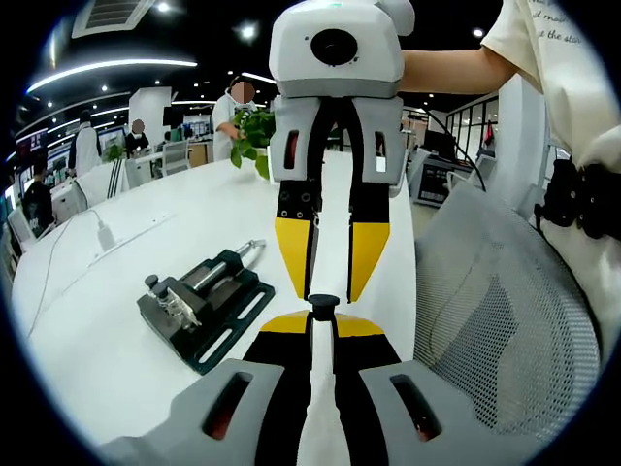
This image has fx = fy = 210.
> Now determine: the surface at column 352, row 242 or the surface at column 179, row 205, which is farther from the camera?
surface at column 179, row 205
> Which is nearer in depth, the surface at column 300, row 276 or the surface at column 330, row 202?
surface at column 300, row 276
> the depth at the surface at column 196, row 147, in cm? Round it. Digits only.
370
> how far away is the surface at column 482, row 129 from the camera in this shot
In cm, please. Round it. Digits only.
337
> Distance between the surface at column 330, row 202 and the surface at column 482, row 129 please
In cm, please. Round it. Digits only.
536
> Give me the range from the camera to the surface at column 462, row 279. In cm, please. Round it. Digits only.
21
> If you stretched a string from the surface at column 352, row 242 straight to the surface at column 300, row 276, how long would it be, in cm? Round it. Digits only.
4
